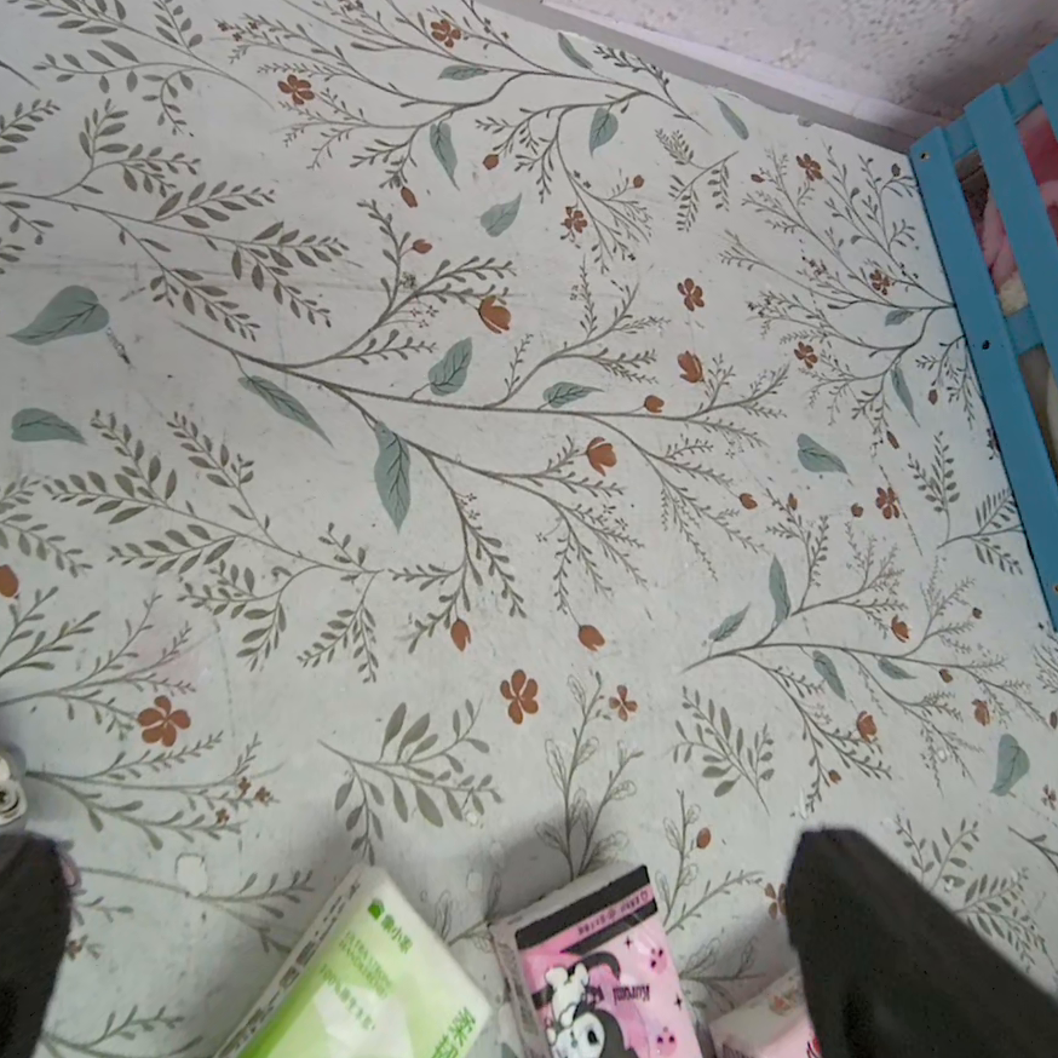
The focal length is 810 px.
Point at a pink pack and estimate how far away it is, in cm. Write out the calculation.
Position in the image: (581, 948)
Edges: (525, 1043), (684, 997)
Size in pixels = √((684 - 525)² + (1043 - 997)²) = 166 px
Real size ≈ 5.5 cm
Depth = focal length · real size / size in pixels = 810 · 5.5 / 166 = 26.8 cm
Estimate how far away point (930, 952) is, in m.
0.073
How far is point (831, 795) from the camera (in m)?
0.350
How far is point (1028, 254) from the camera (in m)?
0.466
